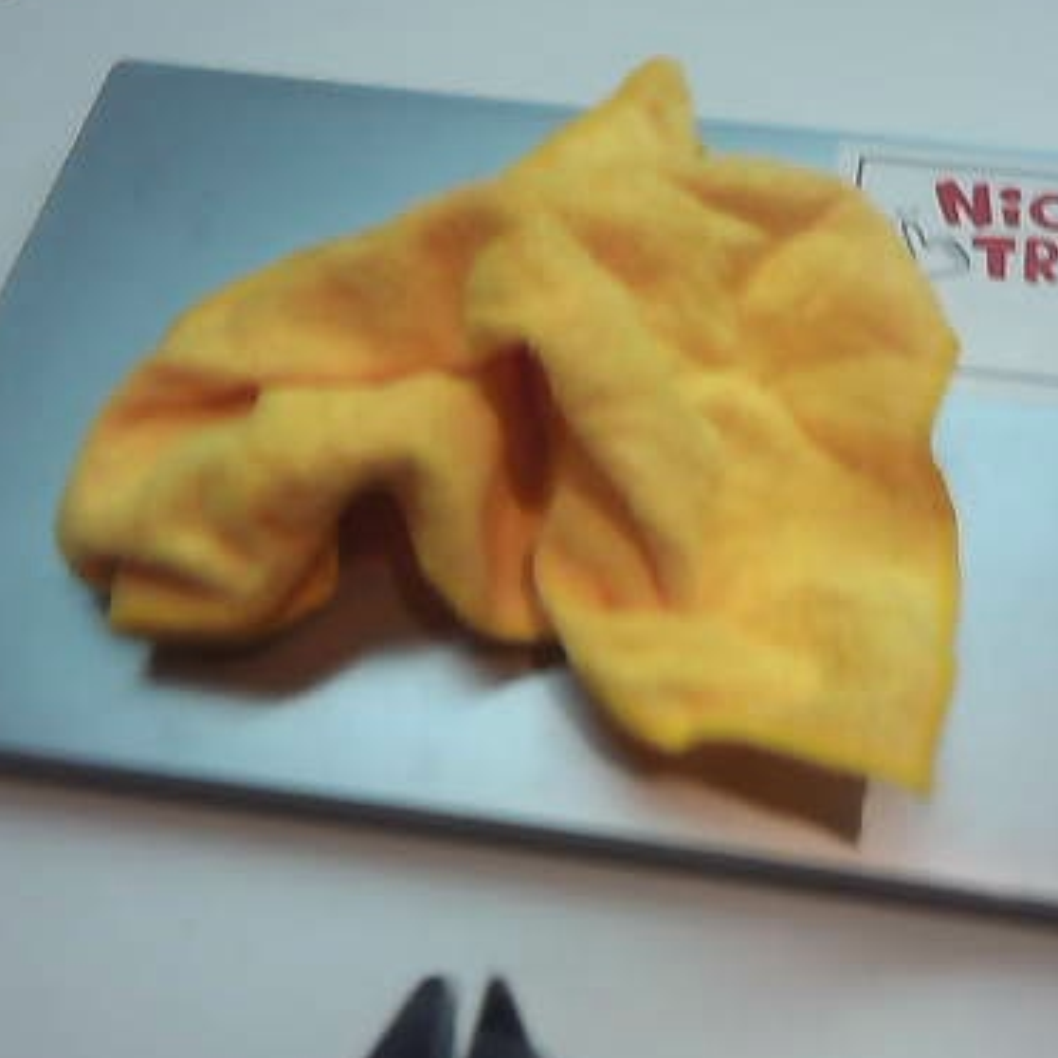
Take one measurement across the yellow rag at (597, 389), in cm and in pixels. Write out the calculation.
Actual size ~ 17.5 cm
Endpoints: (200, 302), (933, 464)
Size in pixels = sqrt((933 - 200)**2 + (464 - 302)**2) = 751 px
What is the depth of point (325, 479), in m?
0.274
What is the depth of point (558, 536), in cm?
28.7
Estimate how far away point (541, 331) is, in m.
0.264
